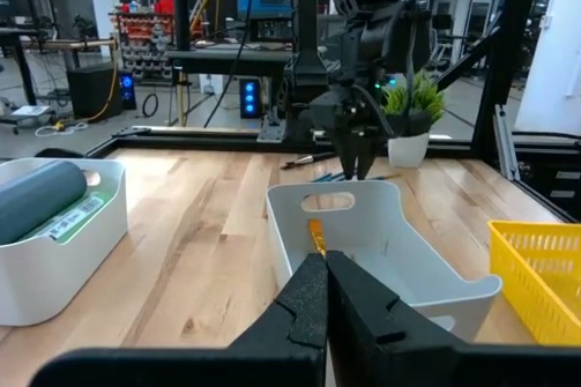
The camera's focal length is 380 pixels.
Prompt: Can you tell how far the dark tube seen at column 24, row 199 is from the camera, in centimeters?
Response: 34.9

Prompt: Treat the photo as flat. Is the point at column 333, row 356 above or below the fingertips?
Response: below

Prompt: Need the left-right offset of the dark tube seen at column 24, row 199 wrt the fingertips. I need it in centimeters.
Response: left 25.8

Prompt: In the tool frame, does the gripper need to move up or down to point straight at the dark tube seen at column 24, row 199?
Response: down

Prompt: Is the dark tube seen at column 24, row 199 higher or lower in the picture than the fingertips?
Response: higher

